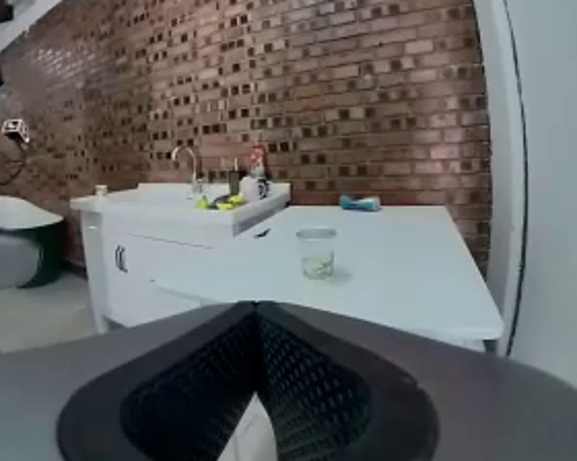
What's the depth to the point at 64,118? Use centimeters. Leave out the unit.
203.6

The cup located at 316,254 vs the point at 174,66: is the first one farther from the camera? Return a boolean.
False

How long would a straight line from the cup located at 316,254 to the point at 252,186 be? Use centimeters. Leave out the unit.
79.4

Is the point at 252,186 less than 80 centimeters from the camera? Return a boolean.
False

